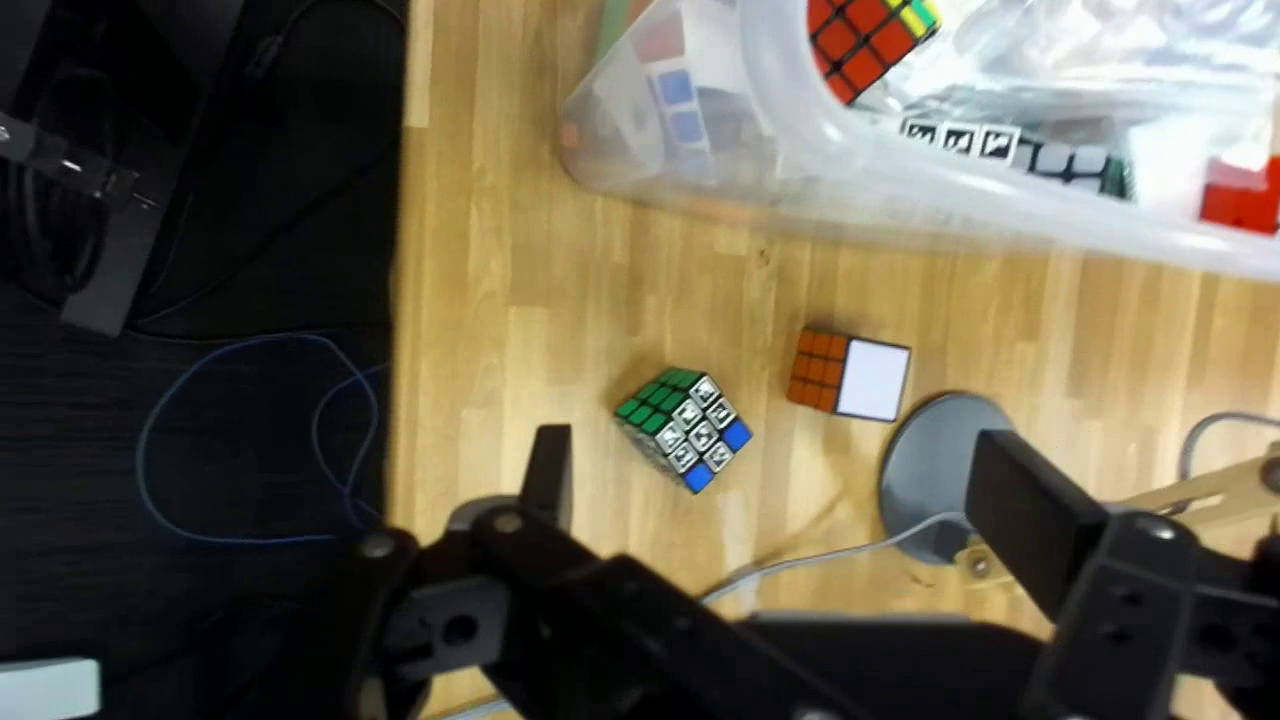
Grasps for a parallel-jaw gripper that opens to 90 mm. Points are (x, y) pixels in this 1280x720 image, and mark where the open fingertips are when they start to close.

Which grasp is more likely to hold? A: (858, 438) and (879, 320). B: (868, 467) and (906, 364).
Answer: A

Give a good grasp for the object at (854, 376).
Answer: [[833, 432], [858, 318]]

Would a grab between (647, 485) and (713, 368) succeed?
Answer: Yes

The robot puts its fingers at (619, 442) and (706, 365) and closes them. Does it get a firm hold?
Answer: Yes

